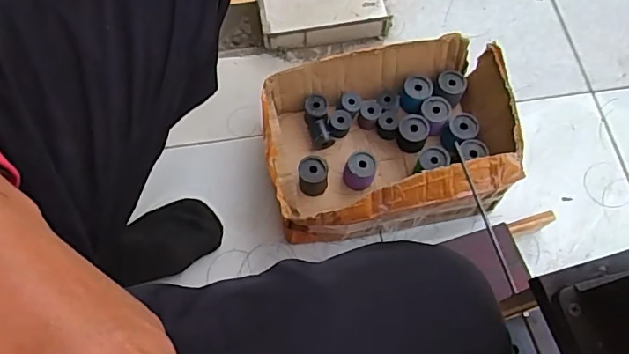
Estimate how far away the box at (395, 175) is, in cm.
75.0
